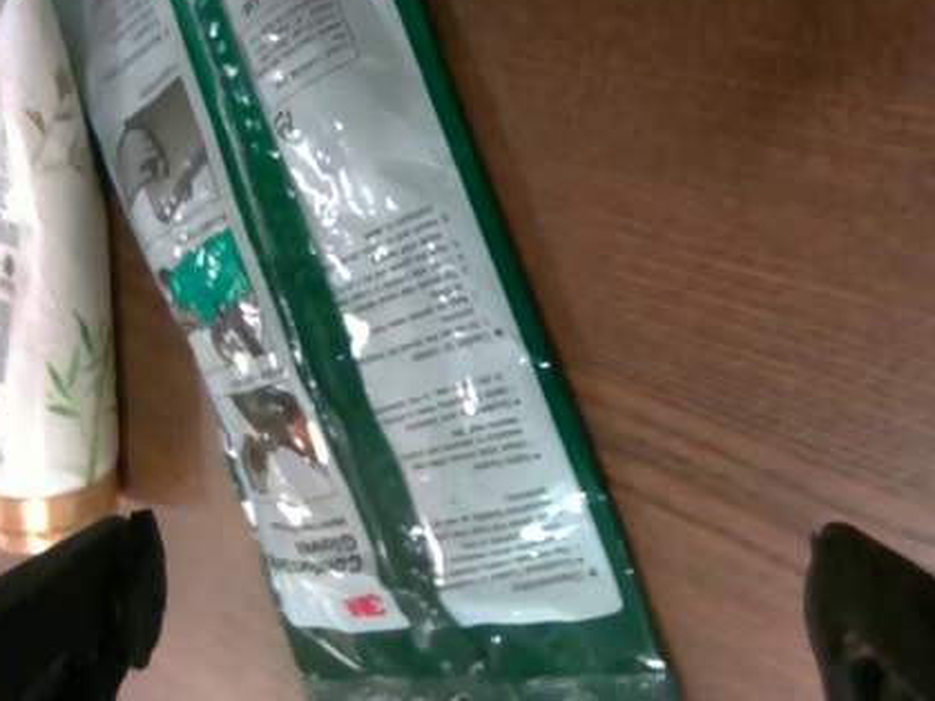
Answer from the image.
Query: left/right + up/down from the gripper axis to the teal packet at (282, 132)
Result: Left 0.052 metres, up 0.029 metres.
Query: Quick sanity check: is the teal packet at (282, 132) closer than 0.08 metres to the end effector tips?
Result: Nope.
